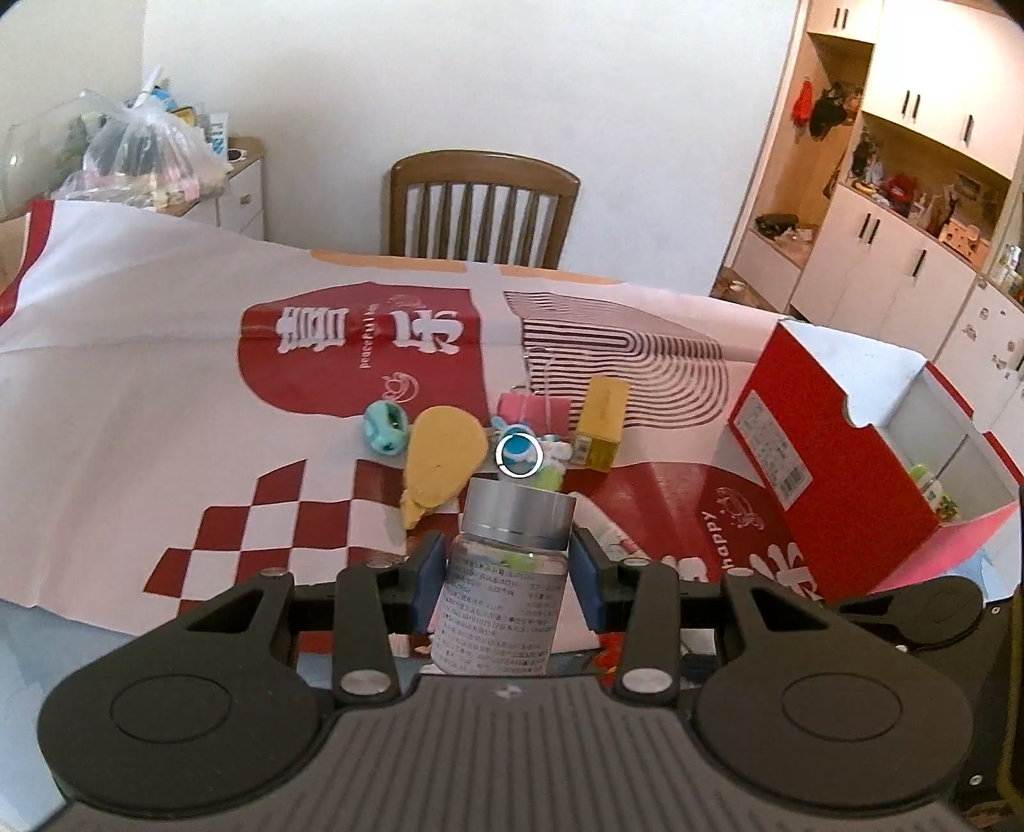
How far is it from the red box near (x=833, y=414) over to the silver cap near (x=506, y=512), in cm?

26.3 centimetres

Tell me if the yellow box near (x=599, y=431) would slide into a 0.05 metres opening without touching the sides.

yes

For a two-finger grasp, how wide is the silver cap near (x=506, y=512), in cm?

1.8 centimetres

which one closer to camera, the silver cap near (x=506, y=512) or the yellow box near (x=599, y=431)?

the silver cap

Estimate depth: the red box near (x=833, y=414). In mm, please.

275 millimetres

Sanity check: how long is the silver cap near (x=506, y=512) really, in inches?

1.3 inches

